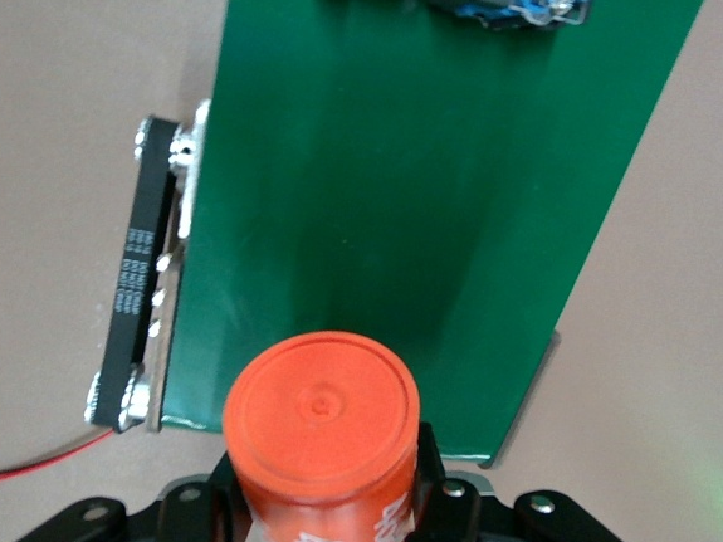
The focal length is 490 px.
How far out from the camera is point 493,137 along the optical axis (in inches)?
6.48

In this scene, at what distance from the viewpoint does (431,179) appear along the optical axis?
168 millimetres

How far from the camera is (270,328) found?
0.184m

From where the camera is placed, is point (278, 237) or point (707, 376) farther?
point (707, 376)

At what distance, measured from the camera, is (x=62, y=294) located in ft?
0.786

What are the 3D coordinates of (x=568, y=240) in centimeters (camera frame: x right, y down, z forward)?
(7.9, -1.1, 18.3)

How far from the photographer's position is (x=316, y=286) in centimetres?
17.9

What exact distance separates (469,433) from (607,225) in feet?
0.456

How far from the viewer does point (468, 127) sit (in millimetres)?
162

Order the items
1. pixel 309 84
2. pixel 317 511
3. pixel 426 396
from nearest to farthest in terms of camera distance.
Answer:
pixel 317 511, pixel 309 84, pixel 426 396

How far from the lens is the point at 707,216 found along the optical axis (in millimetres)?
271

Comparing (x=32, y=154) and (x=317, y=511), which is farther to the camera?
(x=32, y=154)

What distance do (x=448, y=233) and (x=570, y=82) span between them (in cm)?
6.4

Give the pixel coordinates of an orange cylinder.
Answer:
[323,442]

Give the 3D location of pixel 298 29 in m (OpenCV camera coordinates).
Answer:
(-0.019, -0.073, 0.146)

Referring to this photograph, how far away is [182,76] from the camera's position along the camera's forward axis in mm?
208

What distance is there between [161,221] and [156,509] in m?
0.106
